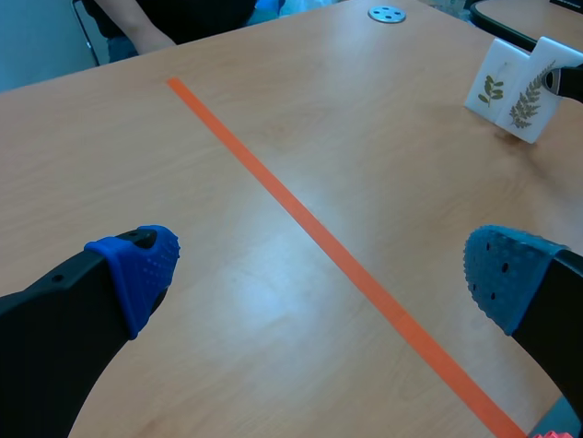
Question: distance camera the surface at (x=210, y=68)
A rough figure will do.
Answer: 0.53 m.

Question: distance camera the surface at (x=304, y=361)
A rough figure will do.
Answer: 0.29 m.

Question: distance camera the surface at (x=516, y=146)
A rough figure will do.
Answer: 0.46 m.

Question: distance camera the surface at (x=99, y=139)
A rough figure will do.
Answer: 0.44 m.

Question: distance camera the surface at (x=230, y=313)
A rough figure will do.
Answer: 0.31 m.

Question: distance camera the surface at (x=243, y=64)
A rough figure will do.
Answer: 0.54 m.

